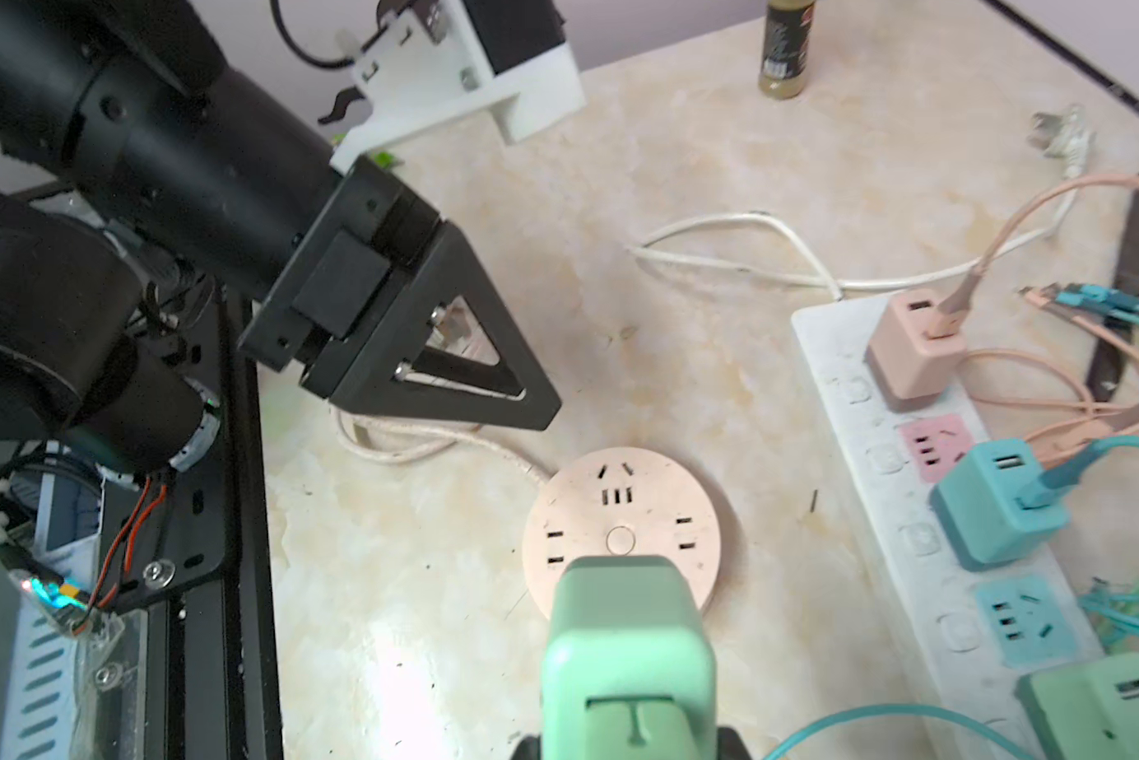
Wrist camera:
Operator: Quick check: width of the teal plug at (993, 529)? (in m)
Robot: I'd say 0.049 m.
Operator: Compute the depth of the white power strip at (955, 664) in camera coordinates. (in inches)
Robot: The depth is 9.6 in.
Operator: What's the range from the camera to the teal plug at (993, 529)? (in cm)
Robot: Depth: 23.4 cm.
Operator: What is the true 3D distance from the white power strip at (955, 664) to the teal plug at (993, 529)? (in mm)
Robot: Just about 58 mm.
